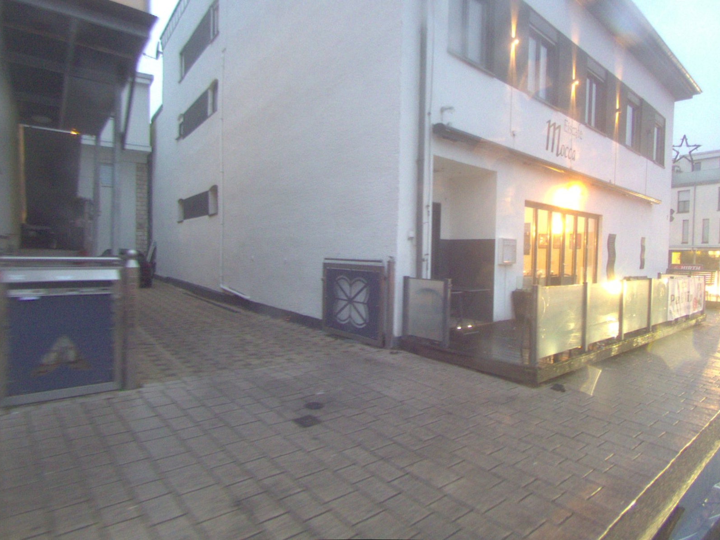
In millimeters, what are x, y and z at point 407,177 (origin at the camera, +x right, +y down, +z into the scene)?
(714, -1334, 6652)

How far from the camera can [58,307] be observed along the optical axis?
13.7ft

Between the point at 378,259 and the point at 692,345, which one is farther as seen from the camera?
the point at 692,345

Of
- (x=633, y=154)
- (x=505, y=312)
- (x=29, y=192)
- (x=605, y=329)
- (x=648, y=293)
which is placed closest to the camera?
(x=605, y=329)

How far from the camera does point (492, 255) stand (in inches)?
331

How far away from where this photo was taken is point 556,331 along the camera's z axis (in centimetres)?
530

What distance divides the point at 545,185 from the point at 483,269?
2.58 metres

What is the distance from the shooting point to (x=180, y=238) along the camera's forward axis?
1810 centimetres

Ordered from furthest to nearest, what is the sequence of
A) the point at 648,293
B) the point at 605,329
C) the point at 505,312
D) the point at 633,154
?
1. the point at 633,154
2. the point at 505,312
3. the point at 648,293
4. the point at 605,329

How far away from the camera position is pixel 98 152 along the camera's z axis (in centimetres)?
2202

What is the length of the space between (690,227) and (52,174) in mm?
55968

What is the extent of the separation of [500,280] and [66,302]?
693cm

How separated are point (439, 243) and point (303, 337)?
3.29 metres

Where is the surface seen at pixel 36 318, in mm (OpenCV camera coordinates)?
(-2929, 422, 4116)

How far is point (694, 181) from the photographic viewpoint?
1828 inches

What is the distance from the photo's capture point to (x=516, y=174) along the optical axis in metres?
8.76

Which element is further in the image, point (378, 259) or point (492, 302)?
point (492, 302)

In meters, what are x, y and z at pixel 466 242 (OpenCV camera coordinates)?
(2.15, -0.54, 8.88)

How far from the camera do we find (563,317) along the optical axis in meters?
5.42

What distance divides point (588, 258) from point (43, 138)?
520 inches

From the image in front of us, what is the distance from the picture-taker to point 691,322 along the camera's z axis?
30.6 ft

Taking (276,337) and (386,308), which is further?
(276,337)

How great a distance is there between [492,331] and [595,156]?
22.2 feet
